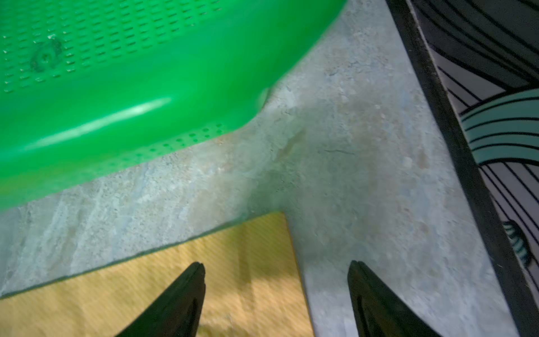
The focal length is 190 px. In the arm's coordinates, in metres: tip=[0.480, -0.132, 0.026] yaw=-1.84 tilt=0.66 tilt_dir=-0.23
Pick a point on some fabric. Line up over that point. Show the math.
Fabric: pixel (255, 303)
Where the gripper would land: (274, 262)
Gap right in the picture ≈ -0.012 m
Gap up in the picture ≈ -0.022 m
Picture right, in the arm's axes = (cos(yaw), sin(yaw)) = (cos(-1.84), sin(-1.84)) = (-0.266, -0.964)
Picture up, in the arm's axes = (-sin(yaw), cos(yaw)) = (0.964, -0.266)
Move = gap right * picture right + gap up * picture up = -0.012 * (-0.266, -0.964) + (-0.022) * (0.964, -0.266) = (-0.018, 0.017) m
New position = tip + move = (0.480, -0.132) + (-0.018, 0.017) = (0.462, -0.115) m
Length of the move = sqrt((-0.018)^2 + 0.017^2) = 0.025 m
Lined up to begin with (within 0.02 m)? 0.025 >= 0.02, so no
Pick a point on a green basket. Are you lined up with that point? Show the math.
Green basket: pixel (88, 50)
Where the gripper would land: (274, 262)
Gap right in the picture ≈ -0.140 m
Gap up in the picture ≈ 0.138 m
Picture right, in the arm's axes = (cos(yaw), sin(yaw)) = (cos(-1.84), sin(-1.84)) = (-0.266, -0.964)
Picture up, in the arm's axes = (-sin(yaw), cos(yaw)) = (0.964, -0.266)
Move = gap right * picture right + gap up * picture up = -0.140 * (-0.266, -0.964) + 0.138 * (0.964, -0.266) = (0.170, 0.098) m
New position = tip + move = (0.480, -0.132) + (0.170, 0.098) = (0.650, -0.034) m
Length of the move = sqrt(0.170^2 + 0.098^2) = 0.196 m
Lined up (within 0.02 m)? 0.196 >= 0.02, so no
